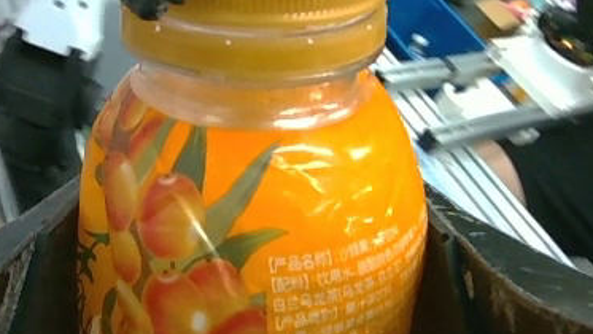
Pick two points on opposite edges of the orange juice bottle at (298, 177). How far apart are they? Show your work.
True span: about 5.5 cm
Opposite edges: (81, 177), (420, 177)
Apparent span = 420 - 81 = 339 px
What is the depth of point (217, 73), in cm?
8.8
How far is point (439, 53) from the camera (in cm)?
185.9
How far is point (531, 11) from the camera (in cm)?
254.8
